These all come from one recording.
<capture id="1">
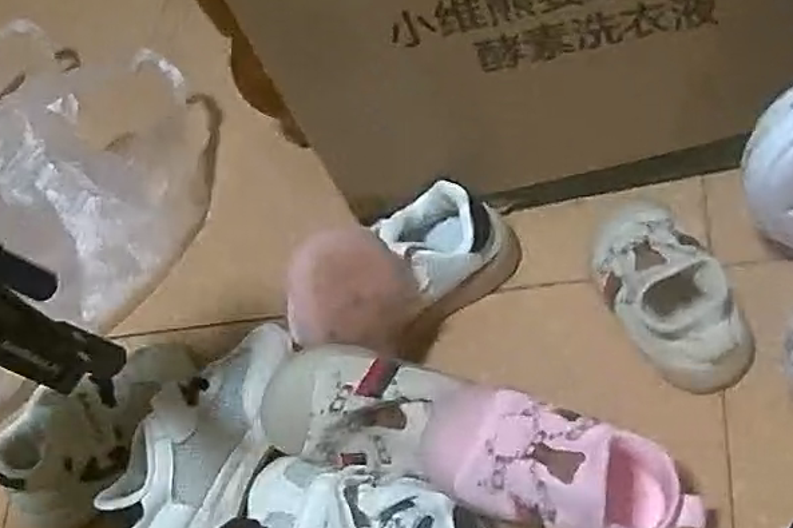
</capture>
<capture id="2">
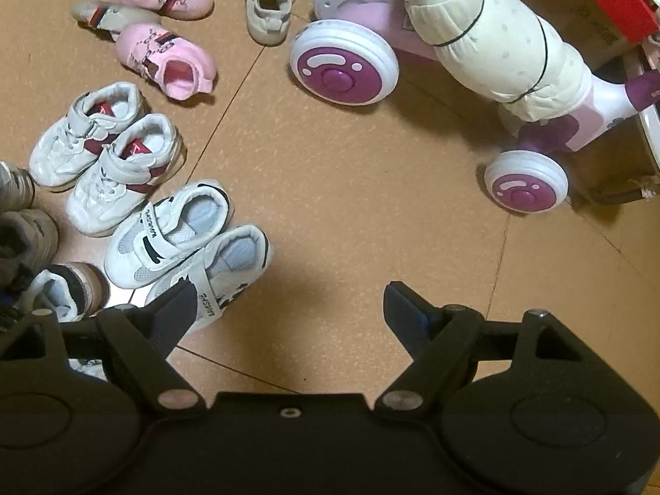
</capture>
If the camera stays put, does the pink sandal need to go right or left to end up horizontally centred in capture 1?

left

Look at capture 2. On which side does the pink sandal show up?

left

